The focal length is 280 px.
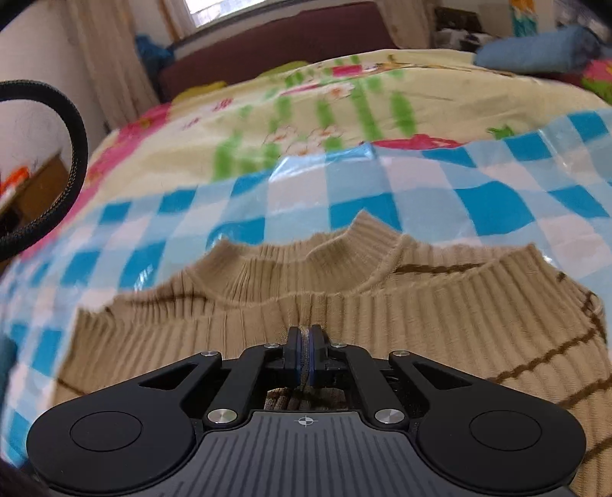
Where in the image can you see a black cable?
(79, 153)

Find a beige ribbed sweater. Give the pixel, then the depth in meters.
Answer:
[383, 306], 0.143 meters

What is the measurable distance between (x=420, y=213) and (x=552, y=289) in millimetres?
113

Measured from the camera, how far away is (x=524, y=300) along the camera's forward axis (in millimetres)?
122

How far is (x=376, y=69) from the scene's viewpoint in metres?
0.554

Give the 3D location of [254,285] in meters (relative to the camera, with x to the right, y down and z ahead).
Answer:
(-0.036, 0.014, 0.192)

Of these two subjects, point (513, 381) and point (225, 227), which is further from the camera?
point (225, 227)

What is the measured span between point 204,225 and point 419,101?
11.82 inches

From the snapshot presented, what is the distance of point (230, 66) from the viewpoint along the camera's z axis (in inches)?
58.13

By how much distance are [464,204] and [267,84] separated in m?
0.731

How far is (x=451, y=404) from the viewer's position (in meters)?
0.058

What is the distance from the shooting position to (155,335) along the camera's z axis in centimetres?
17.7

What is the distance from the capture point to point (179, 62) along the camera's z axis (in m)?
1.462

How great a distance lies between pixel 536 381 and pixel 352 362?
88mm

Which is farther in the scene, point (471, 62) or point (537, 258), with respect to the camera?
point (471, 62)

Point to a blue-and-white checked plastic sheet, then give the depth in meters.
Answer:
(478, 199), 0.198 meters

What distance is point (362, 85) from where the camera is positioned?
342 millimetres

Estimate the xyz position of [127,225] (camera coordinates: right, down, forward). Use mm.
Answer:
(-228, -49, 308)

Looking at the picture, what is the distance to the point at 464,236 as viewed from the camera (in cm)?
17.9

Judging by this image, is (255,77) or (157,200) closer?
(157,200)
